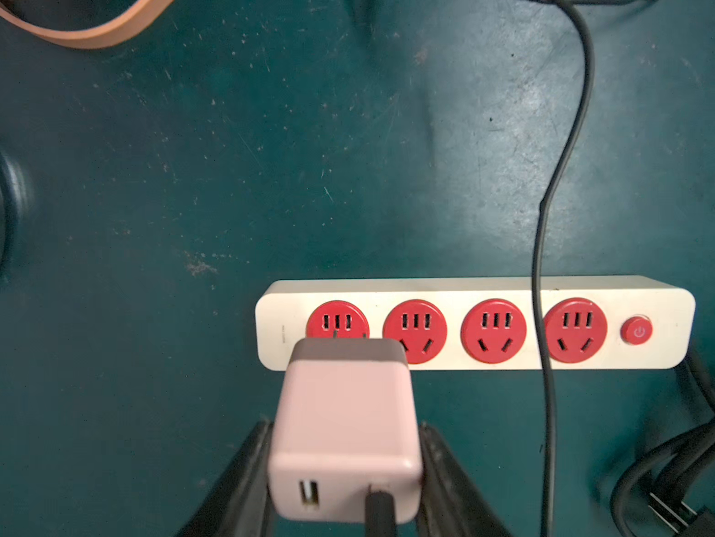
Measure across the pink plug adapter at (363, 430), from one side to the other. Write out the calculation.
Physical size ≈ 3.9 cm
Edge pixels: (273, 429), (417, 431)
Size in pixels = √((417 - 273)² + (431 - 429)²) = 144 px
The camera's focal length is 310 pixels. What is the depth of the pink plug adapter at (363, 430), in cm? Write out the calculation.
Distance = focal length · physical size / size in pixels = 310 · 3.9 / 144 = 8.4 cm
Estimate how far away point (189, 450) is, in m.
0.229
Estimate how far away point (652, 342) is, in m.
0.176
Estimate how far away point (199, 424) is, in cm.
22.5
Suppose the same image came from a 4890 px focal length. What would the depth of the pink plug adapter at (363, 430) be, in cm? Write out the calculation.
Distance = focal length · physical size / size in pixels = 4890 · 3.9 / 144 = 132.4 cm
